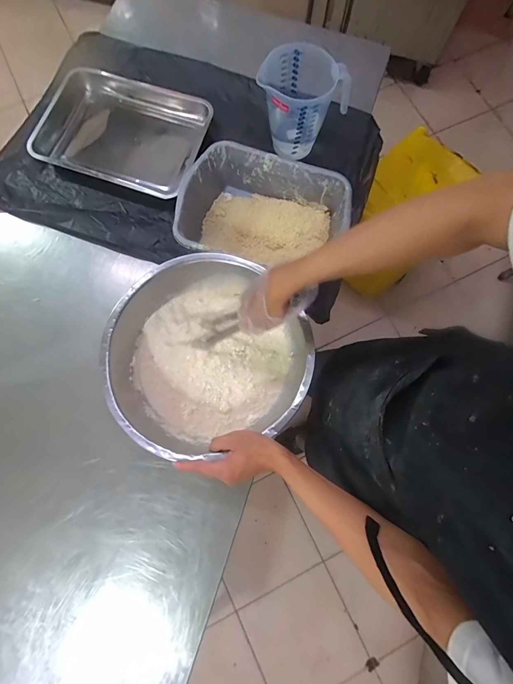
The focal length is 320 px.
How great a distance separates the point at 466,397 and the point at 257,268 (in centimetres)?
41.6

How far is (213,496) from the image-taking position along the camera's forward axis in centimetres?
64.3

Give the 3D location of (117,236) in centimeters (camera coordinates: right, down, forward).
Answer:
(-32.3, -24.5, 75.4)

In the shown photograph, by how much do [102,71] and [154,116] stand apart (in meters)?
0.166

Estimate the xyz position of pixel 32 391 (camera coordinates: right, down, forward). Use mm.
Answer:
(-480, 107, 692)

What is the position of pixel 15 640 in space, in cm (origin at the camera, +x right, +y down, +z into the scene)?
(-43.7, 54.1, 58.1)

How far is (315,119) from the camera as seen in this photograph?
2.509 feet

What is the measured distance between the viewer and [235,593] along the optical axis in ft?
4.335

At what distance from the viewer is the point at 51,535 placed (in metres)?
0.641

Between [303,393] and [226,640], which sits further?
[226,640]

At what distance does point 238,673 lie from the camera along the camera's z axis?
4.102 ft

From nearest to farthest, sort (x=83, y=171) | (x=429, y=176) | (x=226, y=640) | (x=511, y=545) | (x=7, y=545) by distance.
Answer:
(x=511, y=545)
(x=7, y=545)
(x=83, y=171)
(x=429, y=176)
(x=226, y=640)

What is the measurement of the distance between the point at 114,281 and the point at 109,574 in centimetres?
60.6

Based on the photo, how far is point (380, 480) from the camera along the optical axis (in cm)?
40.5

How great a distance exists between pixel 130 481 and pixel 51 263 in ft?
1.757

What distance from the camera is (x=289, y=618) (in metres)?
1.349

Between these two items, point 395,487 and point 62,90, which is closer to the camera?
point 395,487

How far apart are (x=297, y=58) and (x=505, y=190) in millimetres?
670

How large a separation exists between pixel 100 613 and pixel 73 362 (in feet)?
1.620

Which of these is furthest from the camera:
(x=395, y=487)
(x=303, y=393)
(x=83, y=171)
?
(x=83, y=171)

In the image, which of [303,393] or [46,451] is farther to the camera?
[46,451]

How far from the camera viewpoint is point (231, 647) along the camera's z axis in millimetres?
1275

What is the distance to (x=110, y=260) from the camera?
75.7cm
